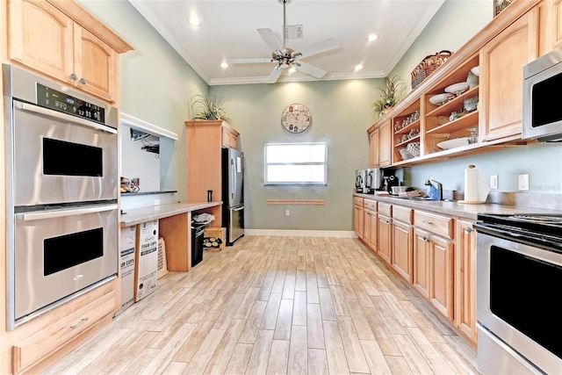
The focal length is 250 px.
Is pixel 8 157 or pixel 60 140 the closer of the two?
pixel 8 157

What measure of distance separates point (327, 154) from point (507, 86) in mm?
3641

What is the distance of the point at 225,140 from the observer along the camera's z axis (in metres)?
4.62

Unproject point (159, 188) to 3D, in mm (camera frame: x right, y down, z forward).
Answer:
(-1764, 13, 3697)

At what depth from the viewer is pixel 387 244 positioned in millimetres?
3172

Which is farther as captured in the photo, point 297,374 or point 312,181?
point 312,181

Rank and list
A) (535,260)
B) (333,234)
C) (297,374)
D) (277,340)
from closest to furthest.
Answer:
(535,260), (297,374), (277,340), (333,234)

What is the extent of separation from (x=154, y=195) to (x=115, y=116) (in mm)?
1676

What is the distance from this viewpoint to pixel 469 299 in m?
1.62

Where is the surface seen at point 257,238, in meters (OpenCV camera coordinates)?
(-0.47, 1.03, 5.15)

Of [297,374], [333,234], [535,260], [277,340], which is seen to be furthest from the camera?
[333,234]

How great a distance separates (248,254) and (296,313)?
197cm

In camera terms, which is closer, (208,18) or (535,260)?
(535,260)

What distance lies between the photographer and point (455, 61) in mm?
2215

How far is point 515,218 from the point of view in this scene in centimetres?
132

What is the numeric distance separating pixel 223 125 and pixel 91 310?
335 cm

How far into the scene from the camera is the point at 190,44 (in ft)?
13.3

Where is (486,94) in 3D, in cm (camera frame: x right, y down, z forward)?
(153, -69, 190)

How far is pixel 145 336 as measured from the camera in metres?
1.82

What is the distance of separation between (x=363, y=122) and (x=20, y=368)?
5.43 metres

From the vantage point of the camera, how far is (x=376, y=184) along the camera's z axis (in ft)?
14.4

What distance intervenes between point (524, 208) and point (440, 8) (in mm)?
2718

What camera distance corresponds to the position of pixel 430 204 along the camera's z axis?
7.21 ft
